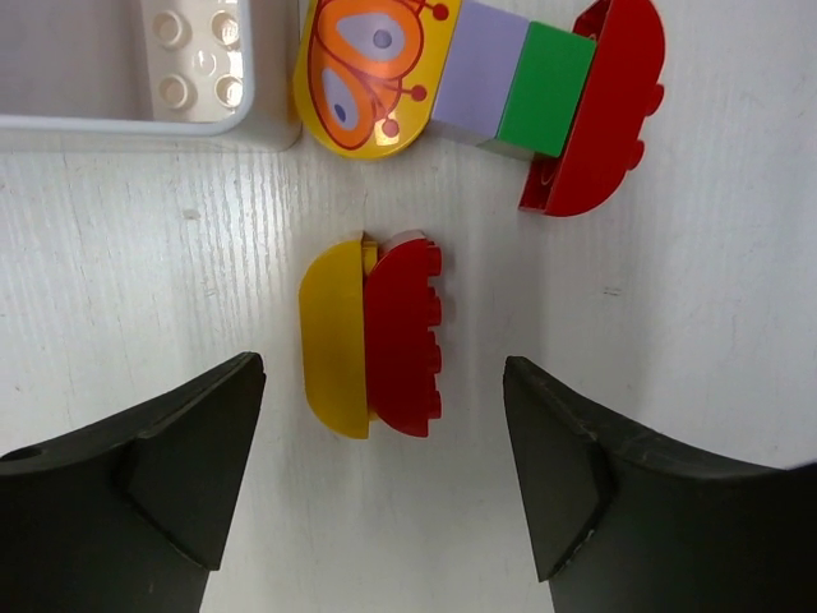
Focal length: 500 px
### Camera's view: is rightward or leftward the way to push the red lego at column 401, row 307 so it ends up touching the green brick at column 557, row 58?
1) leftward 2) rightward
2

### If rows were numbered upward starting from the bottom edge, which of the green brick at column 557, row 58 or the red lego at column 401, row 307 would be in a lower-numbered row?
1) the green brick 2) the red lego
2

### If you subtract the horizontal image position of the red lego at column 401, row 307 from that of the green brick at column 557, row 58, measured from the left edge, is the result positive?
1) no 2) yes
2

